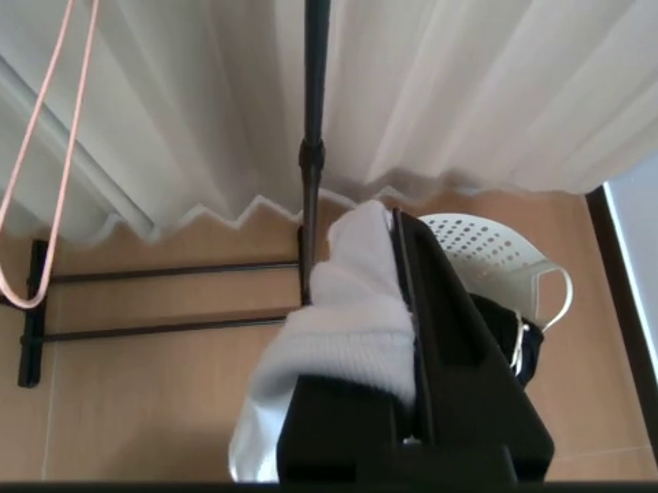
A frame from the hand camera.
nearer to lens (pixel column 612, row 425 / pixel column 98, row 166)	pixel column 98, row 166
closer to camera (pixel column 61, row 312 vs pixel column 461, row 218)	pixel column 461, row 218
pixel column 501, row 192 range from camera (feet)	5
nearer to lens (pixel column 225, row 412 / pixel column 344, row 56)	pixel column 344, row 56
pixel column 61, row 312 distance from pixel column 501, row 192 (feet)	5
